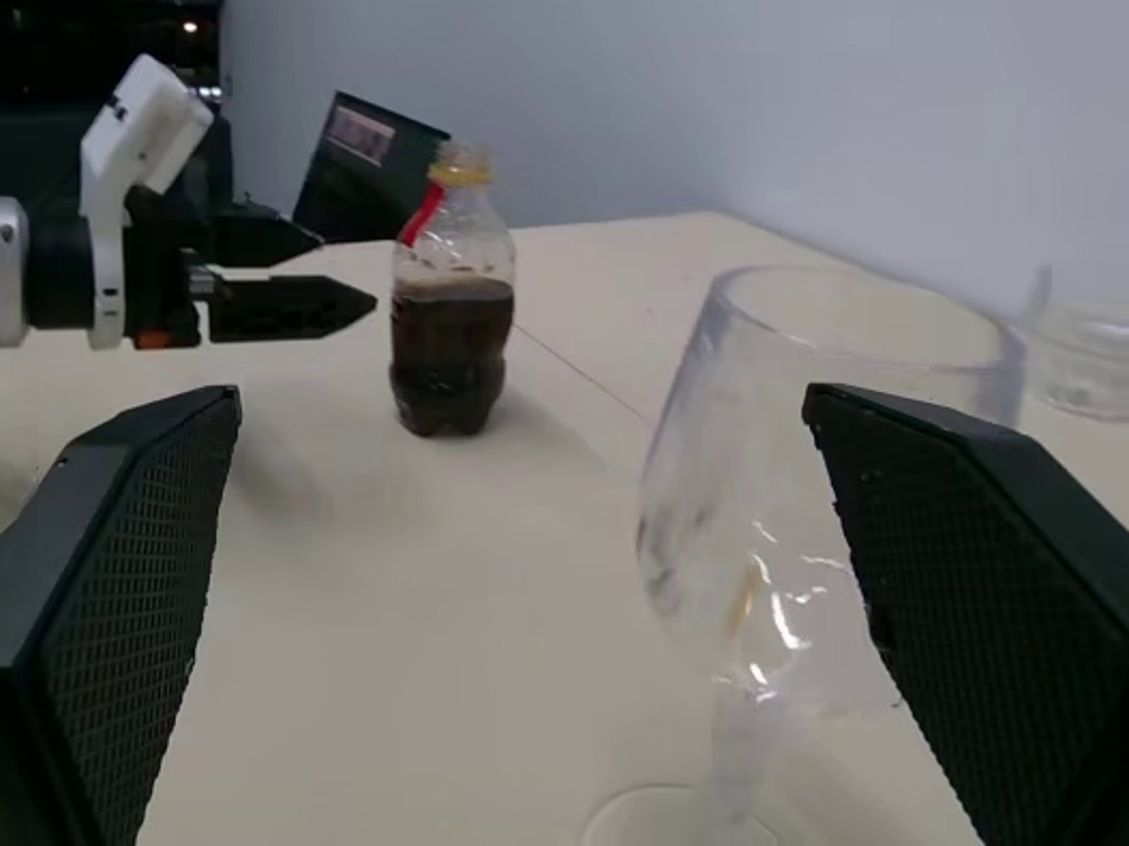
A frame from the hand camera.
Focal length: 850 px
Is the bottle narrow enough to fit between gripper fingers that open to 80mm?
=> yes
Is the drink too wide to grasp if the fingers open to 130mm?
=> no
